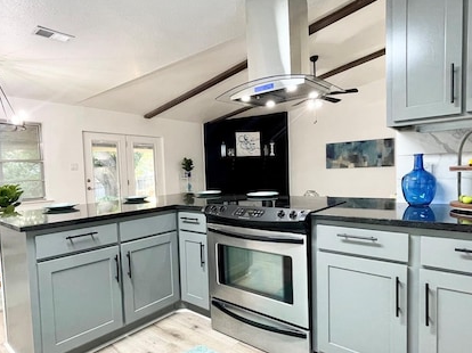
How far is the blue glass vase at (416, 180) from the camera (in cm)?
187.4
